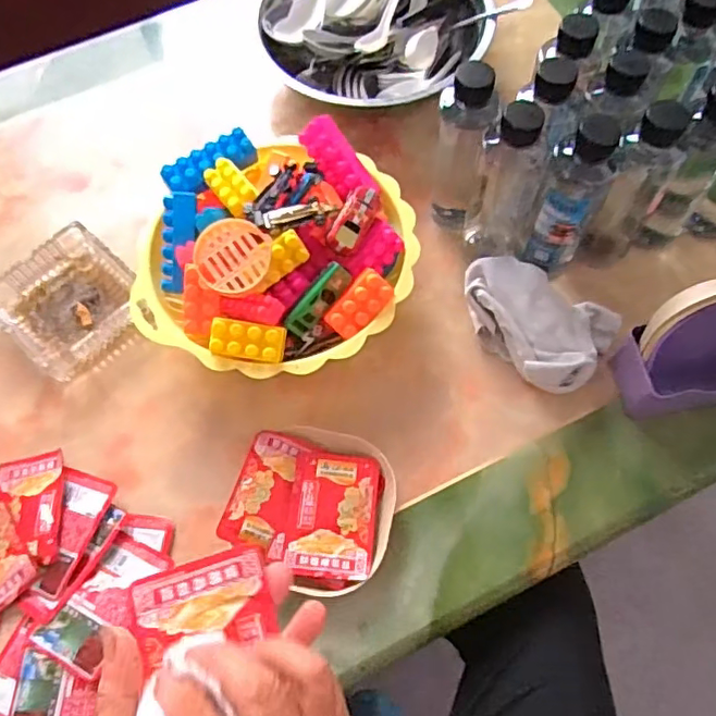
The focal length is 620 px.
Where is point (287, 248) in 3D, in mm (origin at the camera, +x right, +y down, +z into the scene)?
(-60, -93, 530)

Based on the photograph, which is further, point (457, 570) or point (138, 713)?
point (457, 570)

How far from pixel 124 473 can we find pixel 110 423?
0.053m

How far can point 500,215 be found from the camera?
624mm

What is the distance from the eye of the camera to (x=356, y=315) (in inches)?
20.59

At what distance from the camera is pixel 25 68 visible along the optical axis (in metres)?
0.754

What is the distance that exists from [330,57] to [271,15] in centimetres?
9.4

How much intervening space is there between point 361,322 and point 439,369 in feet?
0.312

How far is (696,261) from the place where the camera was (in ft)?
2.005

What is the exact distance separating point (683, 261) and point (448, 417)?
0.287m

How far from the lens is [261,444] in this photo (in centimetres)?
53.2

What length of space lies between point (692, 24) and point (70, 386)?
644 mm

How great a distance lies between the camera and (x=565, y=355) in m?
0.543

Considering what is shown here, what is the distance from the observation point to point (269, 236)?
1.706 feet

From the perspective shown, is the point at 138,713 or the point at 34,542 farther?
the point at 34,542

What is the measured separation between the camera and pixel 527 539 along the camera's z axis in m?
0.513

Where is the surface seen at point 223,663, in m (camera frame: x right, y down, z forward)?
(-0.060, 0.137, 0.280)

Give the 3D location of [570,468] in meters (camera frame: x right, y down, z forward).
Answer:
(0.181, 0.094, 0.532)

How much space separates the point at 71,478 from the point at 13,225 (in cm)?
30.1

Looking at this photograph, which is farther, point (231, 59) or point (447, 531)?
point (231, 59)

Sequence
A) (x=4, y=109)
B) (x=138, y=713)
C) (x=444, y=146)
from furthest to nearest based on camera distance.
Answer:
(x=4, y=109) > (x=444, y=146) > (x=138, y=713)

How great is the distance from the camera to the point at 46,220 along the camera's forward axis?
667 mm

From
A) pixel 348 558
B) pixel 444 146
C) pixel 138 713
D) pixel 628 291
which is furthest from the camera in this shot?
pixel 628 291
